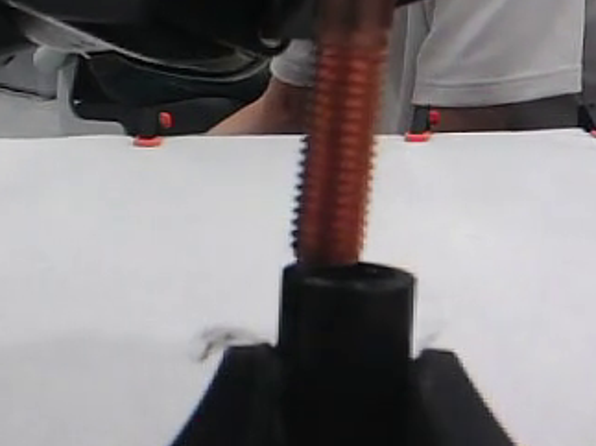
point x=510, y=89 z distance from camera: 69.8 centimeters
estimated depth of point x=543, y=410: 34.6 centimeters
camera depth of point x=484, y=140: 66.5 centimeters
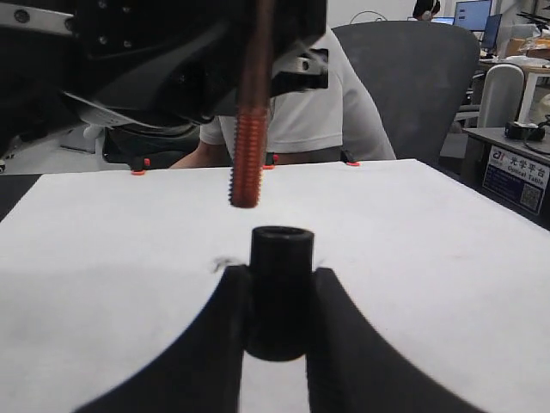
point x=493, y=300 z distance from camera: 34.8 centimeters
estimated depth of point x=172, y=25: 12.6 centimeters
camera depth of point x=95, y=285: 34.7 centimeters
